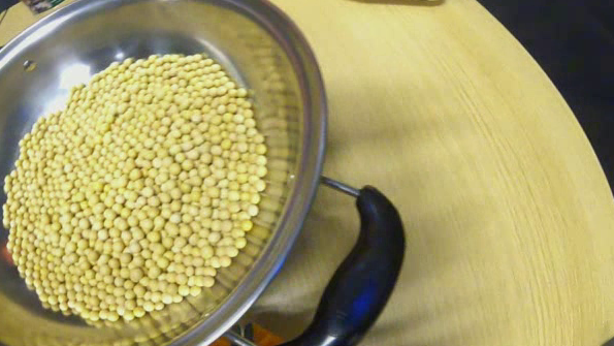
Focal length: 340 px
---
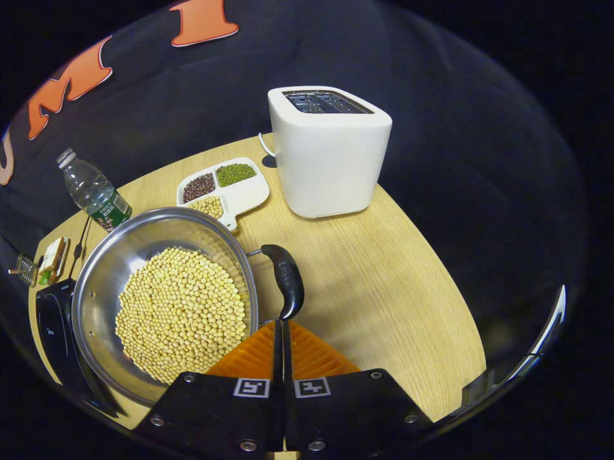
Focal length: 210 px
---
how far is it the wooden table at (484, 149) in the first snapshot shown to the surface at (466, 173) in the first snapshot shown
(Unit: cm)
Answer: 2.5
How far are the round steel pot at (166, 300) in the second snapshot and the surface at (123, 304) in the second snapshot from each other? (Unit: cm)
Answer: 8.5
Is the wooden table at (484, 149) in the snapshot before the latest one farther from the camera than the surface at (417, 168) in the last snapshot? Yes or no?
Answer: no
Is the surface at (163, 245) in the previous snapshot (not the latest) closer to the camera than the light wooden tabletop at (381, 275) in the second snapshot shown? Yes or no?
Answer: yes
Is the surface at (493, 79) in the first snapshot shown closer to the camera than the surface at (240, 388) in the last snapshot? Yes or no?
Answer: no
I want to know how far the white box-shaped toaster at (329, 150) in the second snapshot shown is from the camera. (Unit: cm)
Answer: 17.6
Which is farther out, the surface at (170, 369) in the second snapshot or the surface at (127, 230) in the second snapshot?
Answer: surface at (127, 230) in the second snapshot
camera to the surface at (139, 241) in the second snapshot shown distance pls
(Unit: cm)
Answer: 20.3
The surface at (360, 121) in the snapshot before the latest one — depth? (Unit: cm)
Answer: 19.4
